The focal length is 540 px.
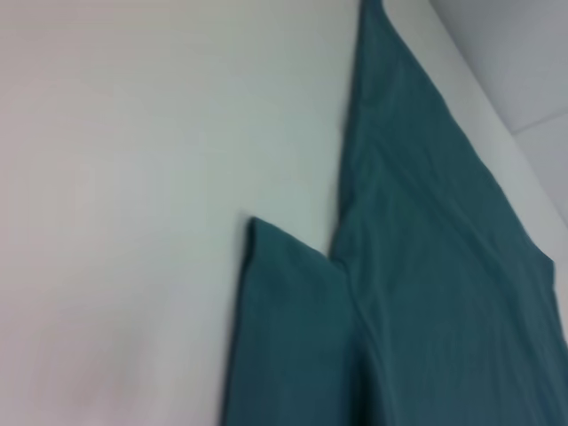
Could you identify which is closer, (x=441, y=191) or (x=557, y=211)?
(x=441, y=191)

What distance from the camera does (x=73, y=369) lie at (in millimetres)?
183

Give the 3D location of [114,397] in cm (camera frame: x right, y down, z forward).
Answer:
(-5.7, 6.3, 19.1)

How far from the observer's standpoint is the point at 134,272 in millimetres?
218

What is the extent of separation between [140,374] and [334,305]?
147 mm

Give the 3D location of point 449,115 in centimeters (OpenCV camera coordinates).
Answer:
(22.4, -13.2, 71.1)

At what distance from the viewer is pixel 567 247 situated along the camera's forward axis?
1084mm

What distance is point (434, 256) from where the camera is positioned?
48.8 cm

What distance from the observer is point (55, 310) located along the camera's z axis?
0.609ft

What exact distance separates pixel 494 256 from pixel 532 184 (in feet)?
1.56

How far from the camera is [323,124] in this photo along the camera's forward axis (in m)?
0.41

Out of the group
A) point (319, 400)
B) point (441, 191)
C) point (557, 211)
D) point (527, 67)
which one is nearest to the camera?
point (319, 400)

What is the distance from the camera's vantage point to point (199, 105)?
0.29m

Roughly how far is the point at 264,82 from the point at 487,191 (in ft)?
1.56

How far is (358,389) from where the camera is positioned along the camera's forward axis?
305mm

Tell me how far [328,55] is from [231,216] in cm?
24.7

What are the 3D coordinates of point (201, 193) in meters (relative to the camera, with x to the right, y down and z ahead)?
(-0.038, -0.012, 0.269)

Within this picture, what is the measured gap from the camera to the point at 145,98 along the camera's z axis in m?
0.26

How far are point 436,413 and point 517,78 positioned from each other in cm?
76.8

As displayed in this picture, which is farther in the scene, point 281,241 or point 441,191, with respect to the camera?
point 441,191

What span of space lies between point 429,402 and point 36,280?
28.3 centimetres

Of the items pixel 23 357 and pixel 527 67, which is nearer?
pixel 23 357

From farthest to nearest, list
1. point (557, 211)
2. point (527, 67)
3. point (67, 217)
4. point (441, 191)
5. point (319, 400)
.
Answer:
point (557, 211) > point (527, 67) > point (441, 191) > point (319, 400) > point (67, 217)
